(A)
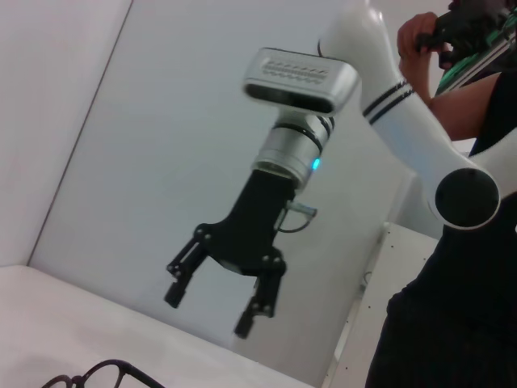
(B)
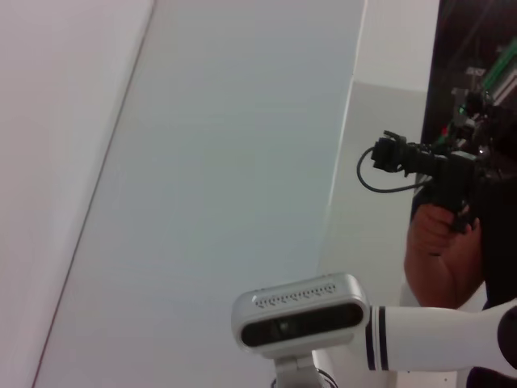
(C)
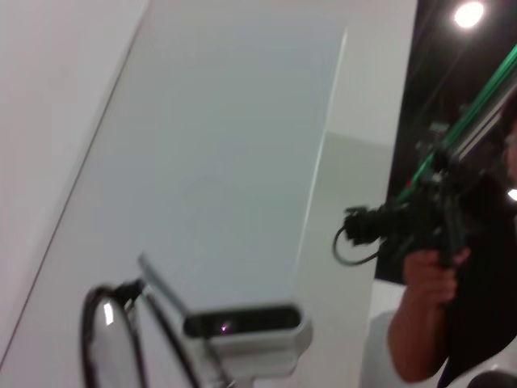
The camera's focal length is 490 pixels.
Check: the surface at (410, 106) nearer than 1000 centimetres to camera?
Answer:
yes
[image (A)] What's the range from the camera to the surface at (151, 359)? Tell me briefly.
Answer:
66.4 centimetres from the camera.
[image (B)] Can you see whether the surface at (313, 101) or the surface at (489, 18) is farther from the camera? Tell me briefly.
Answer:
The surface at (489, 18), I'd say.
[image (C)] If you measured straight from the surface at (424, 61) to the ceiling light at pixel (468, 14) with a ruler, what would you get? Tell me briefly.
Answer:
approx 87.7 centimetres
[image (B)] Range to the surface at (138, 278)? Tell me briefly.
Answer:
About 78.0 centimetres.
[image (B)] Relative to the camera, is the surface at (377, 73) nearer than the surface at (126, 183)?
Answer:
no
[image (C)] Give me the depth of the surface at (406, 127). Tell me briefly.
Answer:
512.7 centimetres, roughly.
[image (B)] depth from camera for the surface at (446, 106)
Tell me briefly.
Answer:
About 494.7 centimetres from the camera.
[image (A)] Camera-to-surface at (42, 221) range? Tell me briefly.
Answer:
It's about 86.9 centimetres away.
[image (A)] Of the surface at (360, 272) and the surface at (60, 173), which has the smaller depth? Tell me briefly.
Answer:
Should be the surface at (60, 173).
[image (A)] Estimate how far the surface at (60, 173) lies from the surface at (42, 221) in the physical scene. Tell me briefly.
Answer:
Best guess: 8.9 centimetres.
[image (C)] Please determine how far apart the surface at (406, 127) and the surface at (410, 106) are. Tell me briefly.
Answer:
roughly 24.6 centimetres
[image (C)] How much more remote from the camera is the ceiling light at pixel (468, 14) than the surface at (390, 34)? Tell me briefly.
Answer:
Depth difference is 127.0 centimetres.
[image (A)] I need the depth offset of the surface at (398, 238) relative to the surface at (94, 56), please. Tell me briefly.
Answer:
I'd say 115.3 centimetres.
